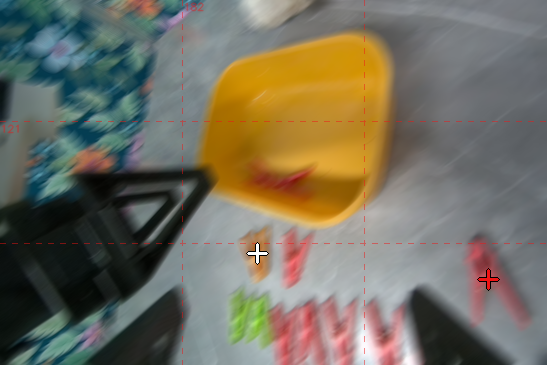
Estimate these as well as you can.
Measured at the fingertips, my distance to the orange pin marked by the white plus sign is 20.9 centimetres.
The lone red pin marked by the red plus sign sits 16.4 centimetres from the gripper's fingertips.
